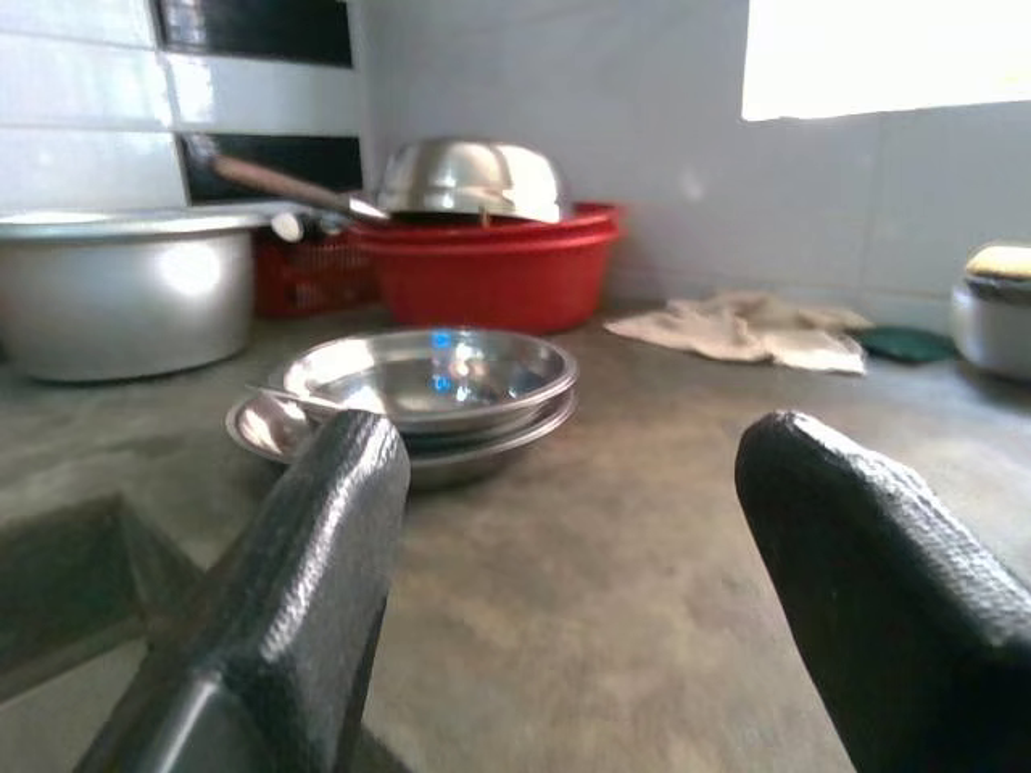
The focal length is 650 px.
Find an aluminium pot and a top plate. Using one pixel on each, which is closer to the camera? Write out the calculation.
Aluminium pot: at (149, 326), depth ≈ 49.4 cm
Top plate: at (442, 379), depth ≈ 39.4 cm
Comparison: 39.4 < 49.4
Closer to the camera: top plate
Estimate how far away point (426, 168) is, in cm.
60.2
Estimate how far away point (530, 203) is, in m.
0.586
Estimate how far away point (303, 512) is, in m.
0.068
